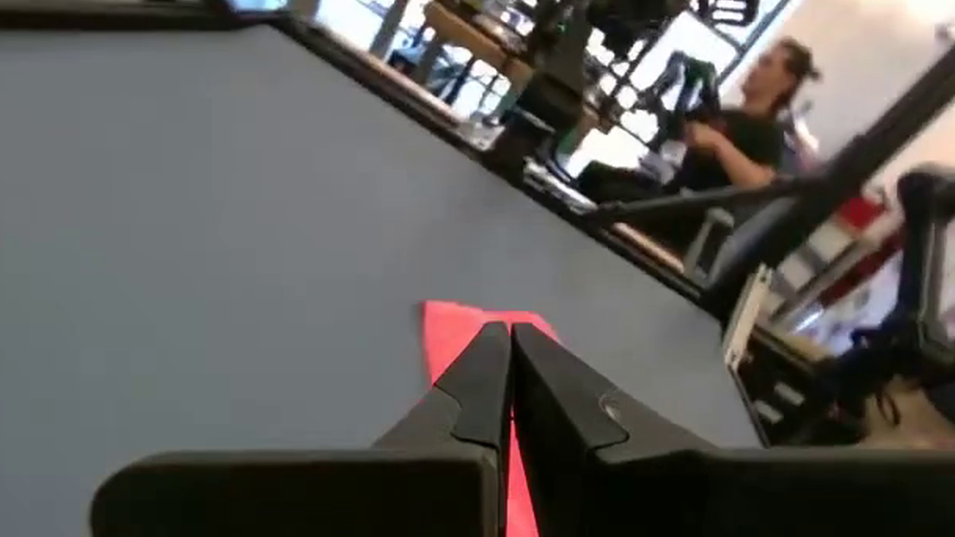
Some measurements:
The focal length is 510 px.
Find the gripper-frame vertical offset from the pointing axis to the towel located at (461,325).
13.3 cm down

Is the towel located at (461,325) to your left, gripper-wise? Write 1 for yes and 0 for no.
1

